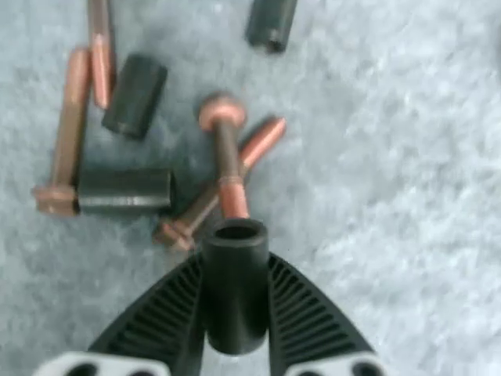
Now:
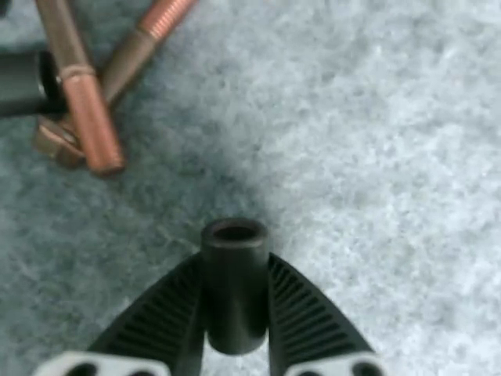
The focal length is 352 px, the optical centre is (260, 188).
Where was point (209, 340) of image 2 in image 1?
on the gripper
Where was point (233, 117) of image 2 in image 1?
[297, 225]
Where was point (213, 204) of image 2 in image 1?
hidden
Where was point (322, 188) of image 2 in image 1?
[363, 286]
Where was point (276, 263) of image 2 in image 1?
on the gripper
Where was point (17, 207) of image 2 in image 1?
[130, 281]
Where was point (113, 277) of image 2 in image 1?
hidden
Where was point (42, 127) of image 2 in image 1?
[164, 224]
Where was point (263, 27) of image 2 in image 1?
[323, 161]
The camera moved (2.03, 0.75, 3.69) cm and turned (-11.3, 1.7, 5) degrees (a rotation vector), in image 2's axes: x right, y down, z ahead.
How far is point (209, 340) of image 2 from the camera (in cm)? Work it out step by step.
Match in image 1: it moves with the camera, so can't triangulate
Estimated depth ≈ 10.6 cm
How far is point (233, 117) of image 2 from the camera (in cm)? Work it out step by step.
Match in image 1: (297, 225)
Lens distortion: small
Corrected for the turn = (297, 225) rotated by (11.3, -1.7, -5) degrees = (286, 153)
Parallax in x = 286 − 233 = 53 px
Pixels from centre = 286 − 260 = 26 px
Depth = (focal length × move right − pixels from centre × move ahead) / parallax = (352 × 2.03 − 26 × 3.69) / 53 = (714.56 − 95.94) / 53 = 618.62 / 53 = 11.7 cm
